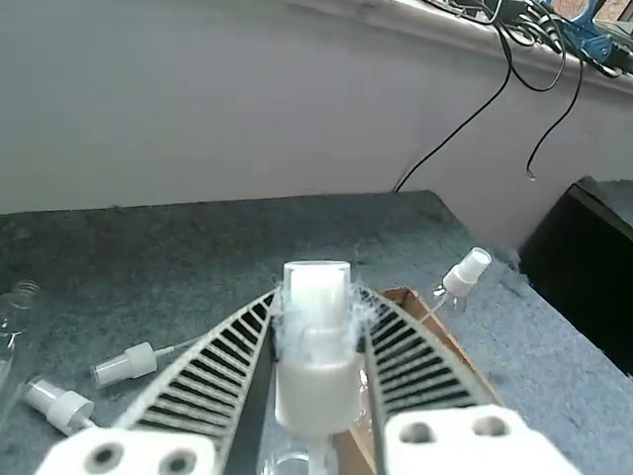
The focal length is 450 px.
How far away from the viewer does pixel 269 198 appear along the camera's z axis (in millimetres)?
587

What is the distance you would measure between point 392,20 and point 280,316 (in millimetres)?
430

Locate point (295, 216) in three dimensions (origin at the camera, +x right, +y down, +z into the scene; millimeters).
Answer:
(-28, -28, 577)

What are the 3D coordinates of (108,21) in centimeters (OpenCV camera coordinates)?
(-16.6, -17.2, 35.6)

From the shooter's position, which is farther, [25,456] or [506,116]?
[506,116]

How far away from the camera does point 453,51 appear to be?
22.35 inches

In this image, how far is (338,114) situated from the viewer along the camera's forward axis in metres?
0.546

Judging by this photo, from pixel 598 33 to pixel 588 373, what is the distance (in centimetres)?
52.5

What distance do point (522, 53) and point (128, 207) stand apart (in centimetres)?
54.1

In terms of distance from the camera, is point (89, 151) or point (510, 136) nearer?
point (89, 151)

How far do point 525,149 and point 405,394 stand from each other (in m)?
0.846

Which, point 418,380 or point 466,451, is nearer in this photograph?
point 466,451

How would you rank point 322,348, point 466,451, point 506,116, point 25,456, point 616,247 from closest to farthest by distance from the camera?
point 466,451 → point 322,348 → point 25,456 → point 506,116 → point 616,247

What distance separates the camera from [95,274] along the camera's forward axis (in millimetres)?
404

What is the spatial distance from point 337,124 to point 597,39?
456 millimetres

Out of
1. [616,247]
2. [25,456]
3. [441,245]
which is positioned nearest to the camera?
[25,456]

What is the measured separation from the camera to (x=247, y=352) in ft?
0.352

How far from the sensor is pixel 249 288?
1.489 feet

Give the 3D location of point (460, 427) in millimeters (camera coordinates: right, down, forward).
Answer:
(25, 33, 78)

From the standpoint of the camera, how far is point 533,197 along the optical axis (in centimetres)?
100.0

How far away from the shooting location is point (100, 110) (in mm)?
401

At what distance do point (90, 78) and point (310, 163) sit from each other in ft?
0.899

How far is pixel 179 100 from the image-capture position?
1.415 feet
